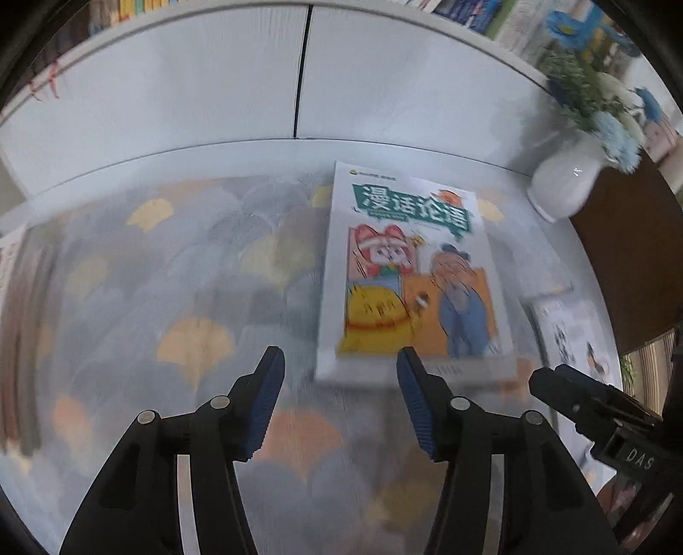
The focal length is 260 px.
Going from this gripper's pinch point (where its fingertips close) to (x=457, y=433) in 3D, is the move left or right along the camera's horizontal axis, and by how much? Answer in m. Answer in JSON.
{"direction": "right", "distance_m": 0.037}

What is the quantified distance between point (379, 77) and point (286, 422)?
0.33 m

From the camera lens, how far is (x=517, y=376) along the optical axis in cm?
18.7

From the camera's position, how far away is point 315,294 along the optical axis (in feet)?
0.63

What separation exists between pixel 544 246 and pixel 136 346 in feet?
1.55

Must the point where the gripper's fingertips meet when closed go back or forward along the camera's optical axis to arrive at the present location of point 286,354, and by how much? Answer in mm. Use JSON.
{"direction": "forward", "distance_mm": 39}

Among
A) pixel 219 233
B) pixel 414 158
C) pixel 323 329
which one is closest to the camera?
pixel 323 329

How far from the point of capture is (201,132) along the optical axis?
24.3 centimetres

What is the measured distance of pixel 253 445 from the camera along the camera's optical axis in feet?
0.23

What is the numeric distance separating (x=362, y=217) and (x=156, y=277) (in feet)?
0.61

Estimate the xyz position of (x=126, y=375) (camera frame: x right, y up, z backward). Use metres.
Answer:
(-0.156, -0.066, -0.137)

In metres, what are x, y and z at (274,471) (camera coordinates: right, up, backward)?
(-0.041, -0.119, -0.133)

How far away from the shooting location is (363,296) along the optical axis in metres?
0.19

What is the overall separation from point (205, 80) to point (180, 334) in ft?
0.82

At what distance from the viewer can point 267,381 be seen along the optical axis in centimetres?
9.5

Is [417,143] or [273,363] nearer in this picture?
[273,363]

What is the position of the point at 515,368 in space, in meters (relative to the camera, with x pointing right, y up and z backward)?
(0.159, -0.075, -0.190)

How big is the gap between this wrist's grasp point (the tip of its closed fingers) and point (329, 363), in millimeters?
44

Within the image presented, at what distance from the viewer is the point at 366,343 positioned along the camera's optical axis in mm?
179

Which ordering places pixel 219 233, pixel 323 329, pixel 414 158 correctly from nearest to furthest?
pixel 323 329
pixel 219 233
pixel 414 158

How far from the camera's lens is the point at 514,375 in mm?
187

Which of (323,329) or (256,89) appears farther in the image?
(256,89)

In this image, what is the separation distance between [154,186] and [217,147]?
0.290ft

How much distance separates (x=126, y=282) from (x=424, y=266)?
257 millimetres

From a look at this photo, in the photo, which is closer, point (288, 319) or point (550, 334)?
point (288, 319)

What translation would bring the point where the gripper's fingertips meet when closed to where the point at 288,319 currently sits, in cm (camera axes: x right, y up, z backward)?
(-3.5, 1.0, -5.0)

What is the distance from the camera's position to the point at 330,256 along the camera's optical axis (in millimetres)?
207
